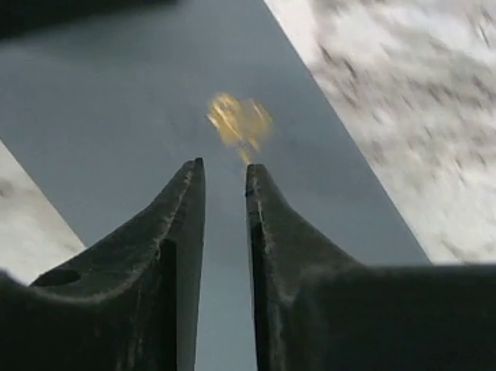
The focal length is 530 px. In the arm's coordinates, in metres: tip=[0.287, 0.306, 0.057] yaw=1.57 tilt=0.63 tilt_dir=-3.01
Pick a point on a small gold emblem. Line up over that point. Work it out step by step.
Small gold emblem: at (243, 122)
Spot straight below the gripper: (242, 132)
Error right in the image ≈ 0.001 m
Error up in the image ≈ 0.004 m
Image right, in the arm's axes = (cos(yaw), sin(yaw)) = (cos(1.57), sin(1.57)) = (0.001, 1.000)
Image up, in the arm's axes = (-sin(yaw), cos(yaw)) = (-1.000, 0.001)
Move = error right × image right + error up × image up = 0.001 × (0.001, 1.000) + 0.004 × (-1.000, 0.001) = (-0.004, 0.001) m
New position = tip + move = (0.287, 0.306) + (-0.004, 0.001) = (0.283, 0.307) m
Distance to move = √((-0.004)² + 0.001²) = 0.004 m
Already lined up (within 0.02 m)? 0.004 < 0.02, so yes
